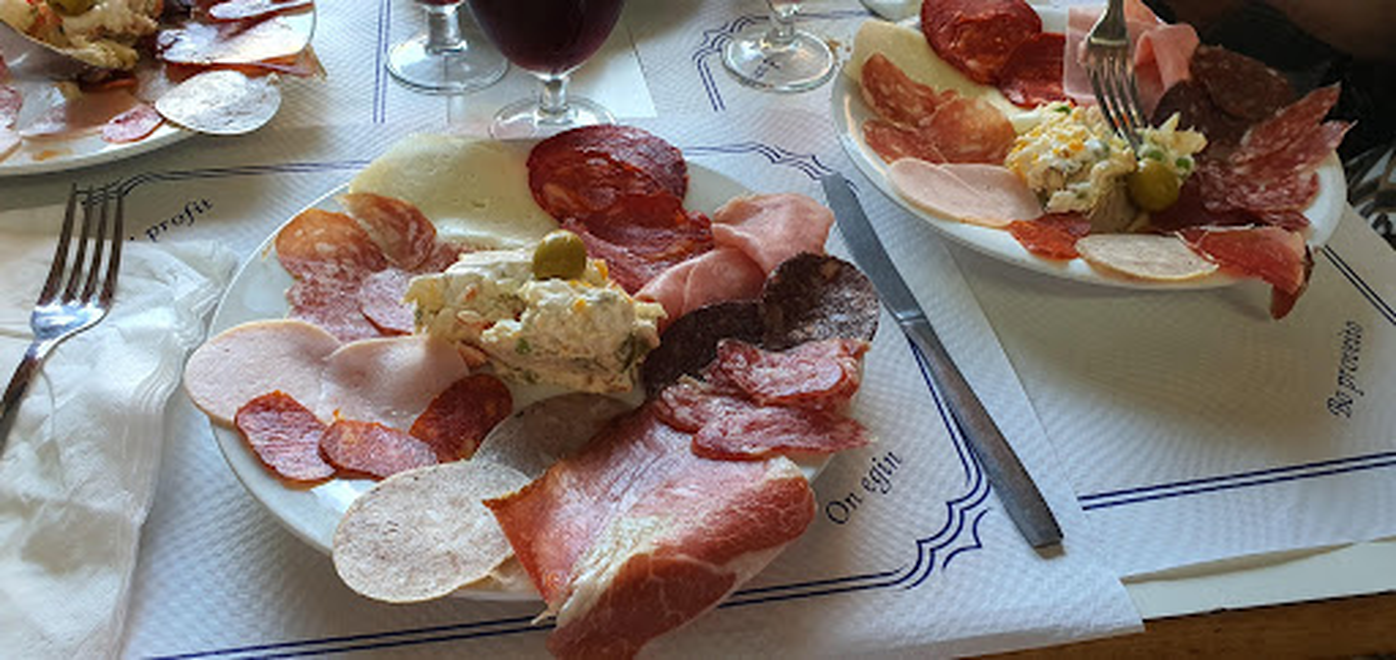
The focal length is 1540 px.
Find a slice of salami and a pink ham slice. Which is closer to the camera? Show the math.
Slice of salami: at (778, 435), depth: about 57.8 cm
Pink ham slice: at (742, 252), depth: about 66.1 cm
Comparison: 57.8 < 66.1
Answer: slice of salami
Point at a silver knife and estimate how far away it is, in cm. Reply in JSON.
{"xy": [944, 372], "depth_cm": 66.8}
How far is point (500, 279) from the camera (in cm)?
62.4
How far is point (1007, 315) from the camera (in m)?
0.709
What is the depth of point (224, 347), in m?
0.610
